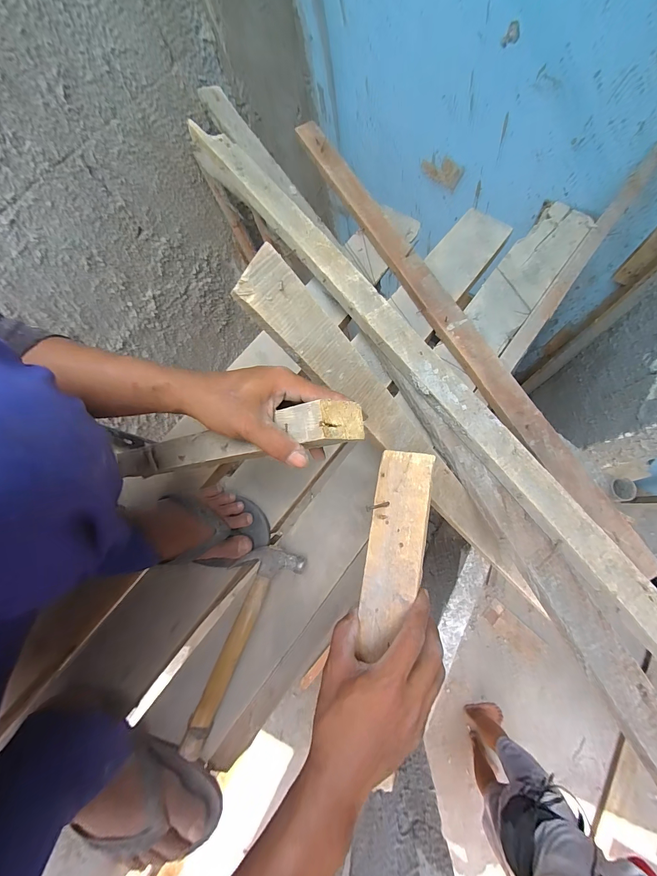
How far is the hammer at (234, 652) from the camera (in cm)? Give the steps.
Opposite edges: (289, 552), (178, 752)
Physical size parallel to the image plane ≈ 31.3 cm
Size in the image = √((289 - 178)² + (752 - 552)²) = 229 px
Focal length ≈ 330 px
Depth = focal length · physical size / size in the image = 330 · 31.3 / 229 = 45.1 cm
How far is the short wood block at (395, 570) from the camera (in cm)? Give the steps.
Opposite edges: (406, 452), (375, 661)
Physical size parallel to the image plane ≈ 21.9 cm
Size in the image = √((406 - 375)² + (661 - 452)²) = 211 px
Depth = focal length · physical size / size in the image = 330 · 21.9 / 211 = 34.3 cm
